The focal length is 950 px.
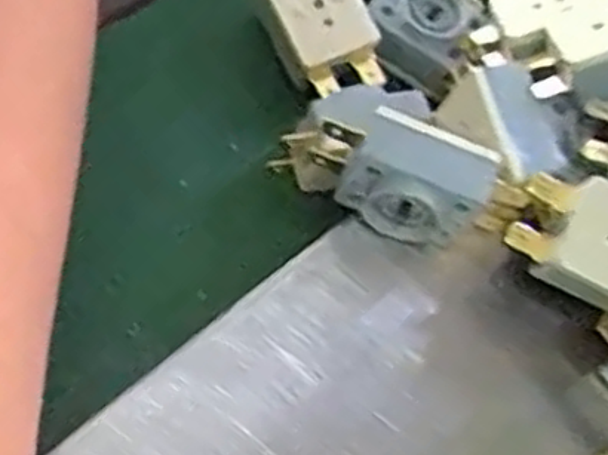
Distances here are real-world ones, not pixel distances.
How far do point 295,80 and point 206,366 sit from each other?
106mm

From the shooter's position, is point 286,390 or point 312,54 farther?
point 312,54

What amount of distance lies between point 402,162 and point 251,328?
0.191ft

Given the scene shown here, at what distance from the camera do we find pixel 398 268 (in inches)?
10.57

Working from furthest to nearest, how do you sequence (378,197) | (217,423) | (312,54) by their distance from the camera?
(312,54)
(378,197)
(217,423)

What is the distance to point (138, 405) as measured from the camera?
233 millimetres

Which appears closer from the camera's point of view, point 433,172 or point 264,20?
point 433,172

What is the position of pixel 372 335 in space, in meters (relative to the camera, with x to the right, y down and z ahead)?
(0.018, 0.029, 0.258)

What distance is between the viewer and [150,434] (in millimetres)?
230

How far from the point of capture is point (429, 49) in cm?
31.1

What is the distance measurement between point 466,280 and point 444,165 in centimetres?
3.8

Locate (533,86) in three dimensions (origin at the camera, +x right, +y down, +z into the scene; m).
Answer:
(0.062, -0.038, 0.280)

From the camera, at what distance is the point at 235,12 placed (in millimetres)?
320

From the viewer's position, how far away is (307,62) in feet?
0.972

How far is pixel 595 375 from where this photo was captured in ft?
0.889

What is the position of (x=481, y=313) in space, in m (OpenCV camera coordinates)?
(0.049, 0.025, 0.274)

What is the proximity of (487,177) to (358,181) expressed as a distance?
3.3 cm

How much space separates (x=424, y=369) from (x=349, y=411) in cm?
2.7

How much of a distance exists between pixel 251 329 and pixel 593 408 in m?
0.099

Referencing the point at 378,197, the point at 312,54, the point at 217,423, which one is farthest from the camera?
the point at 312,54

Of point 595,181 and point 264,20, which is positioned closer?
point 595,181

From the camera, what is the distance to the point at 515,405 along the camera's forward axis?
26.8 cm

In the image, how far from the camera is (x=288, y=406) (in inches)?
9.55
